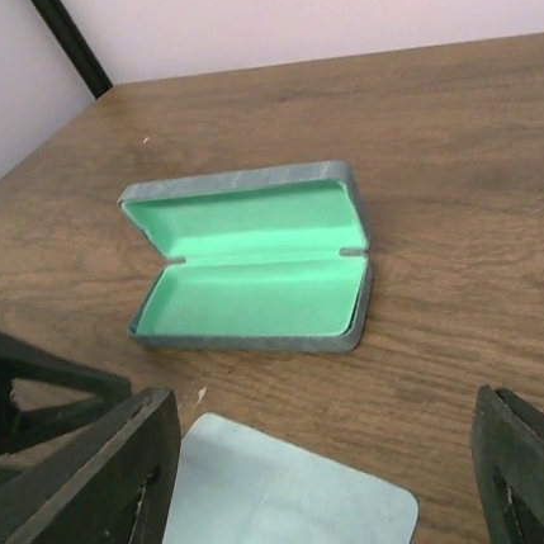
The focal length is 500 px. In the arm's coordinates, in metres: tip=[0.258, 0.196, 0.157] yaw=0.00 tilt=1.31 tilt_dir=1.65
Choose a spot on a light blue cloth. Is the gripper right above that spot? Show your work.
Light blue cloth: at (250, 487)
Where the gripper would land: below the image
Offset right in the image ~ -0.086 m
Offset up in the image ~ 0.056 m
Image right, in the arm's axes = (cos(yaw), sin(yaw)) = (cos(0.00), sin(0.00)) = (1.000, 0.000)
Image up, in the arm's axes = (-sin(yaw), cos(yaw)) = (0.000, 1.000)
Move = offset right * image right + offset up * image up = -0.086 * (1.000, 0.000) + 0.056 * (0.000, 1.000) = (-0.086, 0.056) m
Goal = tip + move = (0.258, 0.196) + (-0.086, 0.056) = (0.172, 0.252) m
Length of the move = sqrt((-0.086)**2 + 0.056**2) = 0.103 m
Lined up (within 0.02 m)? 0.103 >= 0.02, so no
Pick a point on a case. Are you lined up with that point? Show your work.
Case: at (264, 246)
Where the gripper would land: below the image
Offset right in the image ~ -0.082 m
Offset up in the image ~ 0.209 m
Image right, in the arm's axes = (cos(yaw), sin(yaw)) = (cos(0.00), sin(0.00)) = (1.000, 0.000)
Image up, in the arm's axes = (-sin(yaw), cos(yaw)) = (0.000, 1.000)
Move = offset right * image right + offset up * image up = -0.082 * (1.000, 0.000) + 0.209 * (0.000, 1.000) = (-0.082, 0.209) m
Goal = tip + move = (0.258, 0.196) + (-0.082, 0.209) = (0.176, 0.405) m
Length of the move = sqrt((-0.082)**2 + 0.209**2) = 0.225 m
Lined up (within 0.02 m)? 0.225 >= 0.02, so no
